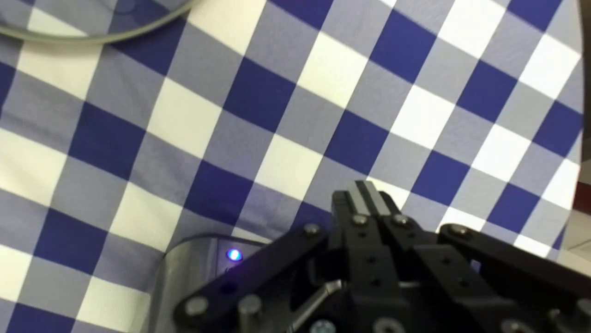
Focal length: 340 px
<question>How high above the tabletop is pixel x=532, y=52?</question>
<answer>about 0 mm</answer>
